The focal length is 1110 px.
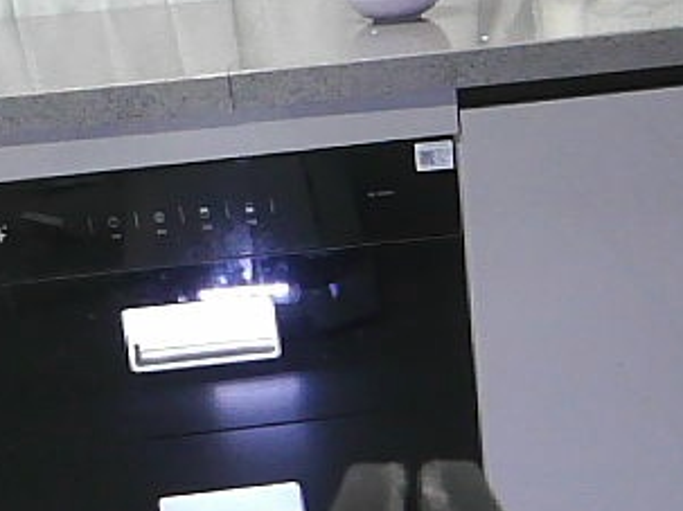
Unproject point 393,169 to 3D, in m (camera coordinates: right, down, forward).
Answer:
(0.055, -0.090, 1.185)

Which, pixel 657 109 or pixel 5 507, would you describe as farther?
pixel 5 507

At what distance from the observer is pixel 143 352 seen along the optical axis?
1.26 meters

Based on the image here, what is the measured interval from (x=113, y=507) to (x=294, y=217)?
415 millimetres

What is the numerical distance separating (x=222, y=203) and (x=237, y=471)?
326 millimetres

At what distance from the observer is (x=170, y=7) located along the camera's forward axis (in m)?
1.69

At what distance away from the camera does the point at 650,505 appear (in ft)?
4.34

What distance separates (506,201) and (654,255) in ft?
0.58

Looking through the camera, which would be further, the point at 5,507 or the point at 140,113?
the point at 5,507

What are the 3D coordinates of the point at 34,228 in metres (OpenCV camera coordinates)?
(-0.318, -0.028, 1.209)

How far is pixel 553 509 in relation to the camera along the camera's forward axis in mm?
1320

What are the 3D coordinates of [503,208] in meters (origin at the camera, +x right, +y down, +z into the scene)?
(0.172, -0.050, 1.190)

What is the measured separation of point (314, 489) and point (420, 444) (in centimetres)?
13.6

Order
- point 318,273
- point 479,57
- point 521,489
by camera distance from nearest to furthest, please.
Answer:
1. point 479,57
2. point 318,273
3. point 521,489

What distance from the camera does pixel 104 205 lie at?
1.20 metres

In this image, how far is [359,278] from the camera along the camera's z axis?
122.9 cm

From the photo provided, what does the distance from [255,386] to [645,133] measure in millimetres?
507

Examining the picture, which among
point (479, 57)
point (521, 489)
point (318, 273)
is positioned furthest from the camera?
point (521, 489)

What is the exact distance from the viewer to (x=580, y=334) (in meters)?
1.24

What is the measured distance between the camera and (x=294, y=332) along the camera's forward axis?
1.25m

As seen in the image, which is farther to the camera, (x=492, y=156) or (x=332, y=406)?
(x=332, y=406)

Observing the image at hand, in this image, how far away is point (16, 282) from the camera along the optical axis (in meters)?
1.23

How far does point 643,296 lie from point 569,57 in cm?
28.5
